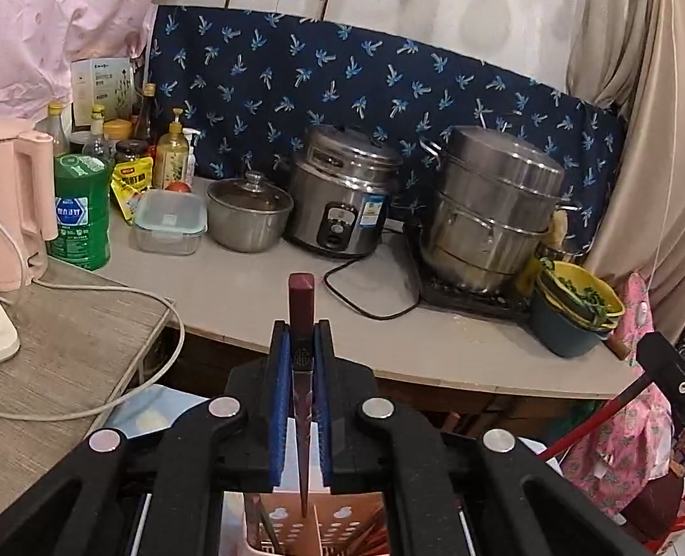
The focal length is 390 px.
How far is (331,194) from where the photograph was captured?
2.616 feet

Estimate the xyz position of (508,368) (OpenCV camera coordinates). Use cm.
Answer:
(32.4, 18.1, 70.2)

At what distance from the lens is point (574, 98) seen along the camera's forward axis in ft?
3.029

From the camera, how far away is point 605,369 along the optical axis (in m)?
0.774

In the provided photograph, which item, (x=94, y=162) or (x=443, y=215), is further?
(x=443, y=215)

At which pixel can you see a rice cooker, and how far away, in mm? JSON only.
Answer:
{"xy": [342, 199], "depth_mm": 799}

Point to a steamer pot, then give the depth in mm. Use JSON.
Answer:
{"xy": [491, 218], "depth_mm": 721}

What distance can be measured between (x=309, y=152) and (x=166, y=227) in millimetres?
339

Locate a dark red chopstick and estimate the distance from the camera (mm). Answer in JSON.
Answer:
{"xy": [301, 326], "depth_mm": 116}

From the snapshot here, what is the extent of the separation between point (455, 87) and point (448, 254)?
0.474m

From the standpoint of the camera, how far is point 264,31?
0.856m

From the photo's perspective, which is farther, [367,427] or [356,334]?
[356,334]

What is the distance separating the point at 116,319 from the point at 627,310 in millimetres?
1247

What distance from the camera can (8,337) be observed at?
1.155 ft

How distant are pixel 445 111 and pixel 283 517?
0.986 metres

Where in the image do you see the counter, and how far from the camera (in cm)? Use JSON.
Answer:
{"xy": [250, 288], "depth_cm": 70.9}

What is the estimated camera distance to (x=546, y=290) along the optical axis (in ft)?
2.556

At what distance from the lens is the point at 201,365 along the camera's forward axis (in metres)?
0.708

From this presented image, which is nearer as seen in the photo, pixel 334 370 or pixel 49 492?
pixel 49 492

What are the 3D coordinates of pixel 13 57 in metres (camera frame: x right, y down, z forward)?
(-0.546, -0.354, 0.398)

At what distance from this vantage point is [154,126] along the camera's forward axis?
0.870 metres

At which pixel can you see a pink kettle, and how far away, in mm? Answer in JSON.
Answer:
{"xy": [8, 199], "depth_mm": 380}

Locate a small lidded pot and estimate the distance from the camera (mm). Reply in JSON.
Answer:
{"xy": [250, 211], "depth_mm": 758}
